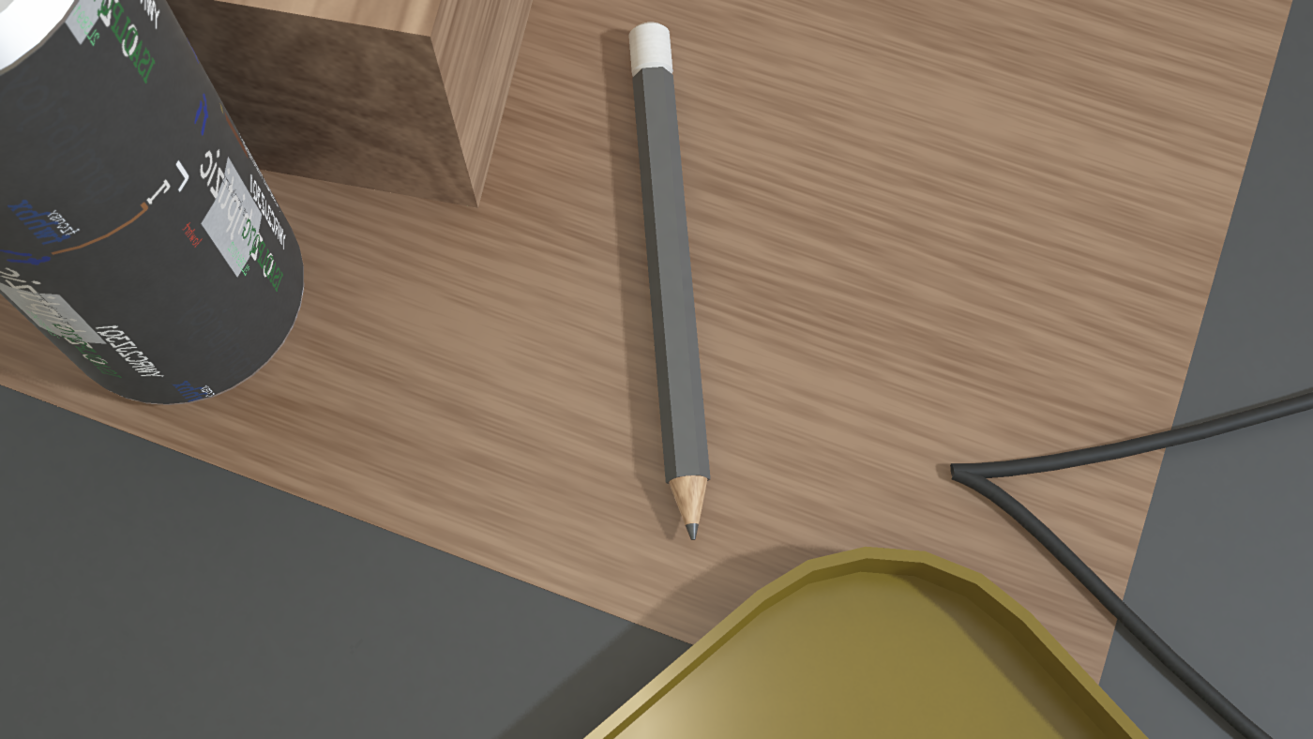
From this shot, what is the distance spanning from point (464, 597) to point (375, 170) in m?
0.09

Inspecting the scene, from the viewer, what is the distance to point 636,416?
0.33m

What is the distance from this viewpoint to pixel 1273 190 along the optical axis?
34.6 cm

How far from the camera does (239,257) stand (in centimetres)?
29.6

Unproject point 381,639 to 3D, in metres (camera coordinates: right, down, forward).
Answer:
(-0.055, 0.054, 0.316)

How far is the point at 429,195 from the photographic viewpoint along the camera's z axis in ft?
1.14

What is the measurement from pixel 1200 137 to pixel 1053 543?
0.334ft

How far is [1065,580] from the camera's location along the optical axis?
0.32m

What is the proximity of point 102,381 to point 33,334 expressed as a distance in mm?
29

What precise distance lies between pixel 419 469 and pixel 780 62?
0.404ft

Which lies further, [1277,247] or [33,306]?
[1277,247]

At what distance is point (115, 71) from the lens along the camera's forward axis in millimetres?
231

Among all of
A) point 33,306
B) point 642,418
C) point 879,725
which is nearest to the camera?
point 33,306

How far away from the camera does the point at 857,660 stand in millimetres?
309

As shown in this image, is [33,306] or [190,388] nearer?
[33,306]

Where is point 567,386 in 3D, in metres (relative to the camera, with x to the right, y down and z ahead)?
(-0.019, 0.004, 0.333)

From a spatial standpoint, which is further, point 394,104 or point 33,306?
point 394,104

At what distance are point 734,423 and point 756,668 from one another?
5.2cm

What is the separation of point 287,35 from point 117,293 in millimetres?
57

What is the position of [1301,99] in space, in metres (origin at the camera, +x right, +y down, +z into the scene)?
(0.145, -0.060, 0.354)

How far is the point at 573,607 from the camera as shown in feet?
1.04

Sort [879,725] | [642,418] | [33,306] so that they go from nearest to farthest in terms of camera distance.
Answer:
[33,306]
[879,725]
[642,418]

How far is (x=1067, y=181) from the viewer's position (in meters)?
0.35
